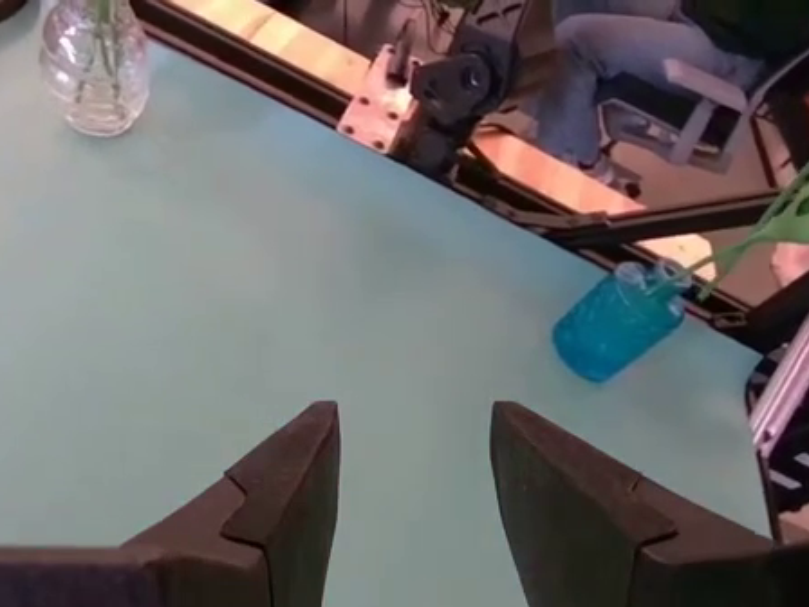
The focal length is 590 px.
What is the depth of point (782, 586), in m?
0.04
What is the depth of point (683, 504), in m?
0.07
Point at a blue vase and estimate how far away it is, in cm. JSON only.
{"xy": [627, 315], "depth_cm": 43.7}
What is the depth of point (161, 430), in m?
0.33
